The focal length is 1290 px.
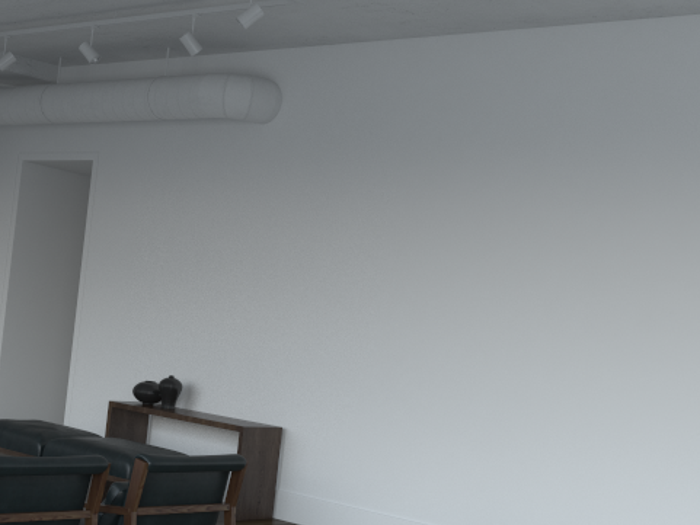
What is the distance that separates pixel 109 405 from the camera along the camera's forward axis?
30.2 ft

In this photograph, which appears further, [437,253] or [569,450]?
[437,253]

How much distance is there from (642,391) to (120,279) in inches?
174

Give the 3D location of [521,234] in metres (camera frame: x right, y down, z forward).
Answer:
(1.01, -0.16, 7.68)

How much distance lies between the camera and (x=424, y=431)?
7967 mm

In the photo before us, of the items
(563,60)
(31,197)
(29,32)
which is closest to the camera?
(563,60)

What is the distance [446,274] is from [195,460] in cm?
273

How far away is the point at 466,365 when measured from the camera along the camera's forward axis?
25.7ft

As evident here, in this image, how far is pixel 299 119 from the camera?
889 centimetres

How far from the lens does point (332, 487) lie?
27.5 ft

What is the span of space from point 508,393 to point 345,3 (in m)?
2.48

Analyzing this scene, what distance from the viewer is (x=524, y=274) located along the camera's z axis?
301 inches

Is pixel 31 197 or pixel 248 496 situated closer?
pixel 248 496

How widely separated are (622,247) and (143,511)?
3162mm

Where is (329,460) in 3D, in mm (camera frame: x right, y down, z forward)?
(-135, 1293, 8408)

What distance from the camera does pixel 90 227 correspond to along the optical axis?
33.4 ft

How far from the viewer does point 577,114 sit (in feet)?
24.7

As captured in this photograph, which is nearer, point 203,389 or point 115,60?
point 203,389

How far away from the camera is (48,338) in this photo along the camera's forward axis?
11.2 meters

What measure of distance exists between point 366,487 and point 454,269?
1.51 m

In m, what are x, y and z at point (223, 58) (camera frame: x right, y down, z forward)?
(-0.93, -1.49, 9.43)

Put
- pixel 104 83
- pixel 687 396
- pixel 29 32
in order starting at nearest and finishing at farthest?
pixel 687 396 < pixel 29 32 < pixel 104 83

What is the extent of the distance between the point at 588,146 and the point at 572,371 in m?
1.29
